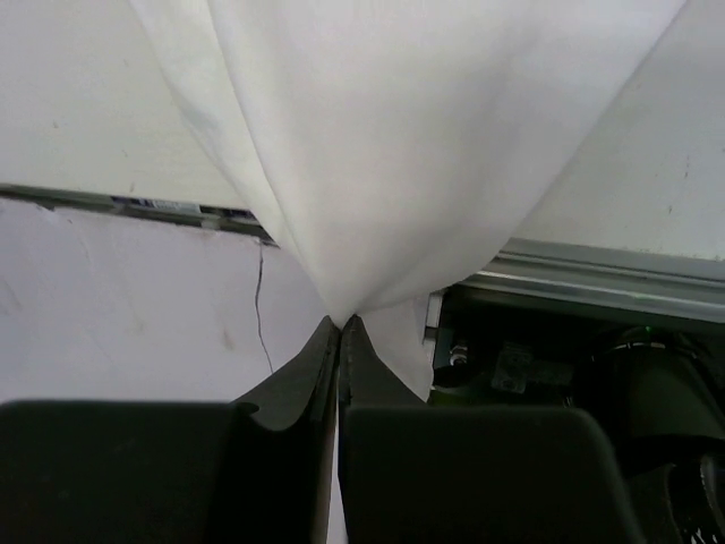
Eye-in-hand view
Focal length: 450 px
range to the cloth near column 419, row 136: 7 inches
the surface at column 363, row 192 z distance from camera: 7 inches
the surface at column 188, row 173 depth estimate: 9 inches
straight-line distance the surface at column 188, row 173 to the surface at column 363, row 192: 4 inches
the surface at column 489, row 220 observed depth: 7 inches
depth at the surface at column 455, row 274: 8 inches
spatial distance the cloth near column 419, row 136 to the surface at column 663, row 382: 5 inches
